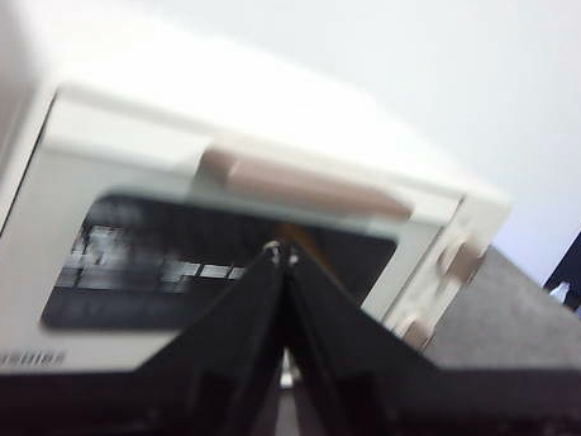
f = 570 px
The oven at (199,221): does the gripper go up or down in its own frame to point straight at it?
down
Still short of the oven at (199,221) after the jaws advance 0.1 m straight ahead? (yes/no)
yes
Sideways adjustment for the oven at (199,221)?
left 0.046 m
